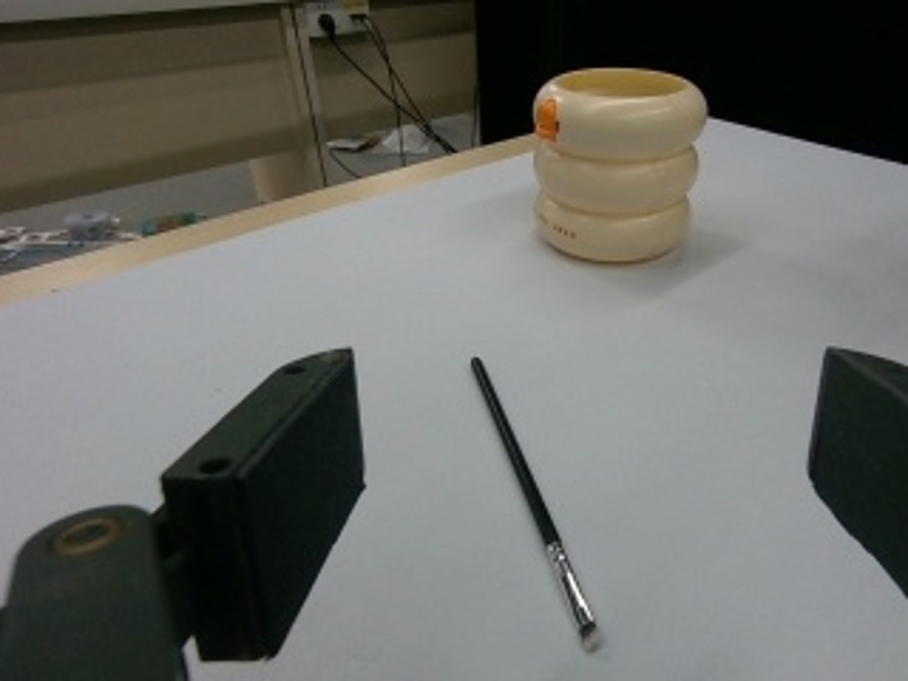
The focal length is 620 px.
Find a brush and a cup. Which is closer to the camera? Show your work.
Brush: pixel (532, 495), depth ~ 22.7 cm
Cup: pixel (619, 165), depth ~ 34.5 cm
Compare the depths: 22.7 < 34.5
Answer: brush
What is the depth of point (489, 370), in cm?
29.5
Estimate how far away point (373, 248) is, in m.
0.402
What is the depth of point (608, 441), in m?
0.255
